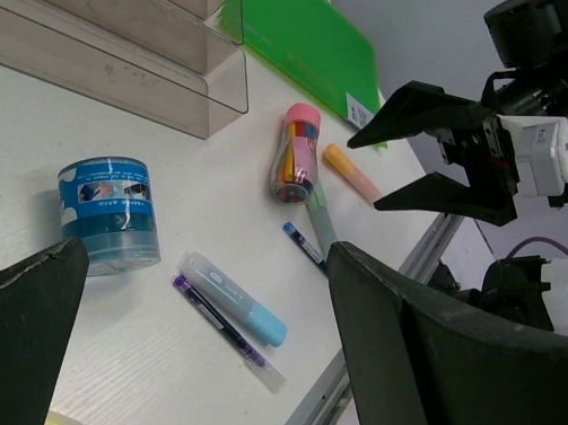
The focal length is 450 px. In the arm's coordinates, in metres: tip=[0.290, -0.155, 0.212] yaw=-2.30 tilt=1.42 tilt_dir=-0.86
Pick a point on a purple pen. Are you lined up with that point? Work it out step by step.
Purple pen: at (255, 360)
Going straight down, the gripper lands at: (26, 336)
Offset right in the picture ~ 0.195 m
Offset up in the picture ~ 0.002 m
Picture right, in the arm's axes = (cos(yaw), sin(yaw)) = (cos(-2.30), sin(-2.30)) = (-0.666, -0.746)
Picture up, in the arm's axes = (-sin(yaw), cos(yaw)) = (0.746, -0.666)
Move = offset right * picture right + offset up * picture up = 0.195 * (-0.666, -0.746) + 0.002 * (0.746, -0.666) = (-0.128, -0.147) m
New position = tip + move = (0.290, -0.155) + (-0.128, -0.147) = (0.162, -0.302) m
Distance to move = sqrt((-0.128)**2 + (-0.147)**2) = 0.195 m
Lined up (within 0.02 m)? 0.195 >= 0.02, so no
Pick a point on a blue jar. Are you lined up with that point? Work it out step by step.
Blue jar: at (107, 207)
Going straight down, the gripper lands at: (26, 336)
Offset right in the picture ~ 0.018 m
Offset up in the picture ~ 0.075 m
Picture right, in the arm's axes = (cos(yaw), sin(yaw)) = (cos(-2.30), sin(-2.30)) = (-0.666, -0.746)
Picture up, in the arm's axes = (-sin(yaw), cos(yaw)) = (0.746, -0.666)
Move = offset right * picture right + offset up * picture up = 0.018 * (-0.666, -0.746) + 0.075 * (0.746, -0.666) = (0.044, -0.063) m
New position = tip + move = (0.290, -0.155) + (0.044, -0.063) = (0.334, -0.218) m
Distance to move = sqrt(0.044**2 + (-0.063)**2) = 0.077 m
Lined up (within 0.02 m)? 0.077 >= 0.02, so no
